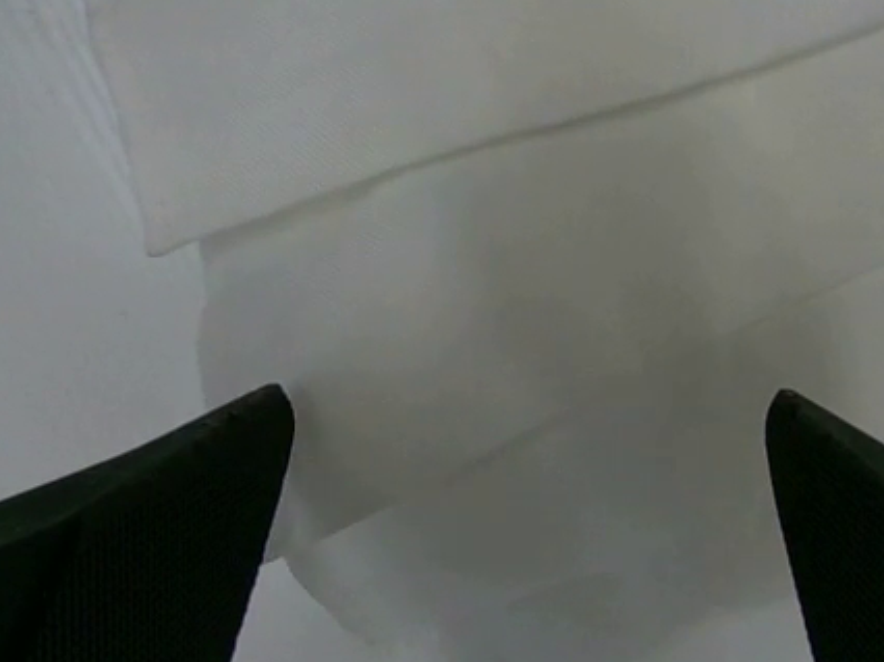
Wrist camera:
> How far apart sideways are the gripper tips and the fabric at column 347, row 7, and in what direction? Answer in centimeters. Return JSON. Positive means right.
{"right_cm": -4.3}
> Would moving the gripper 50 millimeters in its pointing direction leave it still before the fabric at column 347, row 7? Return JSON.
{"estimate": true}
